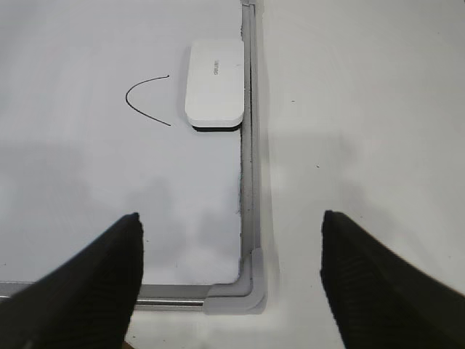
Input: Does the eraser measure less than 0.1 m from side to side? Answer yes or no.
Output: yes
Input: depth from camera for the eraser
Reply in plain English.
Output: Estimated at 0.384 m.
